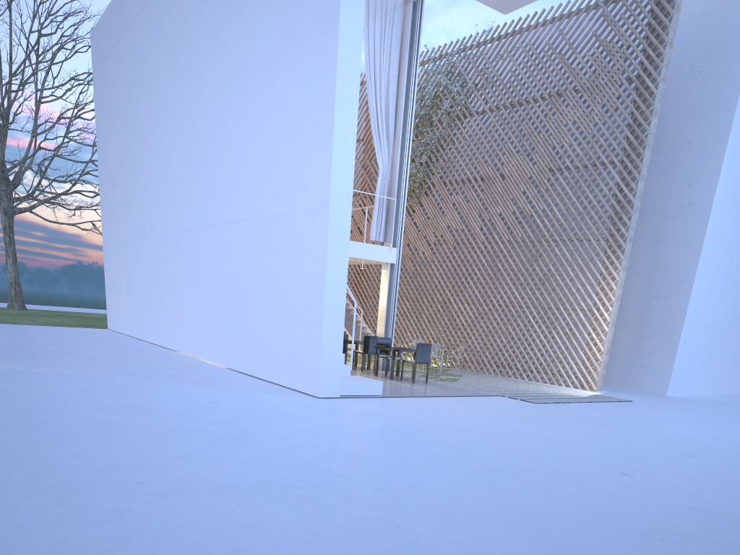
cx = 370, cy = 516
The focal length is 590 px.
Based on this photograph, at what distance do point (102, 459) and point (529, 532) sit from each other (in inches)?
71.3

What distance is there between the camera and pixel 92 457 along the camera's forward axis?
8.47 ft

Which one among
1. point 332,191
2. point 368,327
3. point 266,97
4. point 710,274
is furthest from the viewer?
point 368,327

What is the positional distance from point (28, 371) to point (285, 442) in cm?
299

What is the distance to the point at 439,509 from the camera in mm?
2296

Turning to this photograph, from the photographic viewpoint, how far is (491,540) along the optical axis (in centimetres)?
201

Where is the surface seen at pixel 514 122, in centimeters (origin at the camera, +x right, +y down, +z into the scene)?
(181, -492, 742)

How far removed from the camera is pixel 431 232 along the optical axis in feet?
28.3

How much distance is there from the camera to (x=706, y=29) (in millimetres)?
6566

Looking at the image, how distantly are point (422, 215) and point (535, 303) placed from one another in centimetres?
246

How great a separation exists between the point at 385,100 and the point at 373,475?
5672mm

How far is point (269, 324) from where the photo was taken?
5.33 meters

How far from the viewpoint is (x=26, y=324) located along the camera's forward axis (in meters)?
10.1

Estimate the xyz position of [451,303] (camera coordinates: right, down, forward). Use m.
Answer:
(1.18, -3.09, 8.61)

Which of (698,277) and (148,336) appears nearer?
(698,277)

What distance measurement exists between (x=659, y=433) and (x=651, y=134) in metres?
3.97

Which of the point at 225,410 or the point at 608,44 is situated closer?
the point at 225,410

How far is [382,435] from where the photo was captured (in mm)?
3570

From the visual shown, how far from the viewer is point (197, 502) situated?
2136 mm

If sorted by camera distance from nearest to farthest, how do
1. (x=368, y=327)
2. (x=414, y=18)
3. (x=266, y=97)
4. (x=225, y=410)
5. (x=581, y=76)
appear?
(x=225, y=410), (x=266, y=97), (x=414, y=18), (x=581, y=76), (x=368, y=327)

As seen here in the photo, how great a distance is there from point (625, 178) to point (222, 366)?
4880 millimetres

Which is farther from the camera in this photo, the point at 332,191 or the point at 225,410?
the point at 332,191

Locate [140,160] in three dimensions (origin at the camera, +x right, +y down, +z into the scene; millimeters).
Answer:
(-3031, -4699, 7854)
